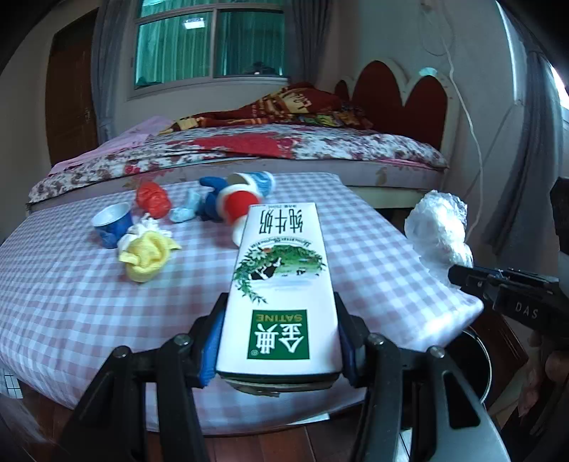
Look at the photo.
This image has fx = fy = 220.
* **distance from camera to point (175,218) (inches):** 13.7
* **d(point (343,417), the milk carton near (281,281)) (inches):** 21.9
